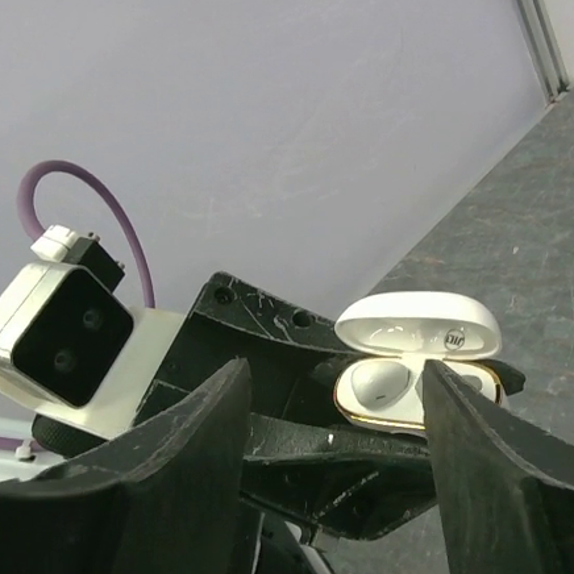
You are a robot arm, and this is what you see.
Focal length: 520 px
* **the lid len:** 2.1 in
* **distance from the lid located at (444,325) to the charging case located at (403,327):** 0.5 in
* **the earbud located at (379,382) width (real):** 0.7 in
